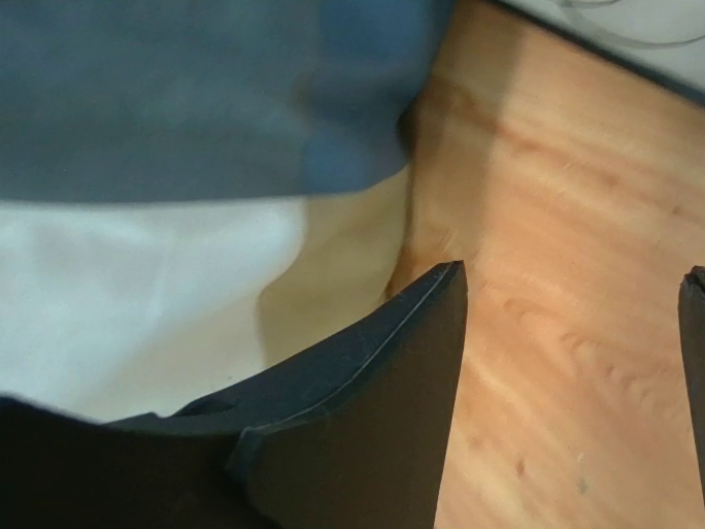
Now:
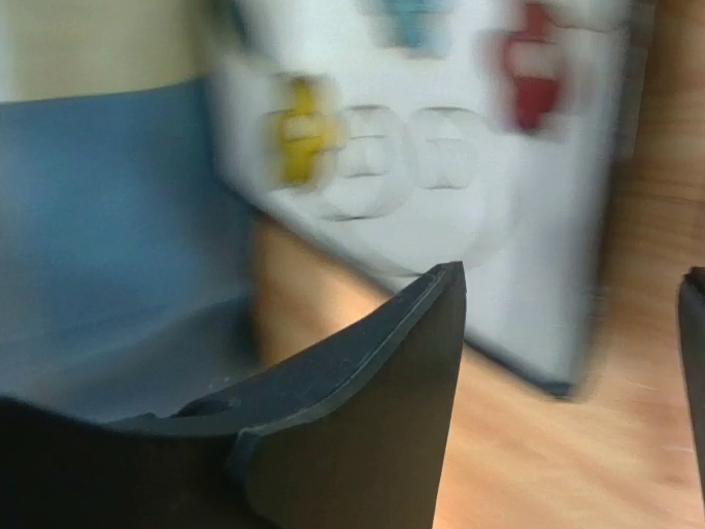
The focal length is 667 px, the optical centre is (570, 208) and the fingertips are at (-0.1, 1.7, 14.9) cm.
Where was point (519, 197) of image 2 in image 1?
out of view
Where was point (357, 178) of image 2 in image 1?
out of view
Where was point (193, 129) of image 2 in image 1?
out of view
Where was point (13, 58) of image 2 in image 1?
out of view
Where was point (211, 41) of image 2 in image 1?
out of view
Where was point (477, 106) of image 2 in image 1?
out of view
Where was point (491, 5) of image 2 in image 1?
out of view
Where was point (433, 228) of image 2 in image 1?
[671, 11]
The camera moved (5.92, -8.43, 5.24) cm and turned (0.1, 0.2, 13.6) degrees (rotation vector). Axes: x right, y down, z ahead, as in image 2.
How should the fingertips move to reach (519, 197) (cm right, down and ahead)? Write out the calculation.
Same point in image 1: out of view, so can't triangulate
Depth by eye ≈ 16.9 cm
Right of the camera = (x - centre x) × depth / focal length = (519 - 570) × 16.9 / 667 = -1.3 cm
Down from the camera = (y - centre y) × depth / focal length = (197 - 208) × 16.9 / 667 = -0.3 cm
From the fingertips = (right, down, depth) - fingertips = (-1.3, -0.3, 16.9) - (-0.1, 1.7, 14.9) = (-1.2, -2.0, 2.0) cm
Between the fingers? no
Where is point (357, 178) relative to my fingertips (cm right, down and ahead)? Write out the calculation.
Same point in image 1: out of view, so can't triangulate
Depth by eye ≈ 22.1 cm
Right of the camera = (x - centre x) × depth / focal length = (357 - 570) × 22.1 / 667 = -7.1 cm
Down from the camera = (y - centre y) × depth / focal length = (178 - 208) × 22.1 / 667 = -1.0 cm
From the fingertips = (right, down, depth) - fingertips = (-7.1, -1.0, 22.1) - (-0.1, 1.7, 14.9) = (-7.0, -2.7, 7.2) cm
Between the fingers? no
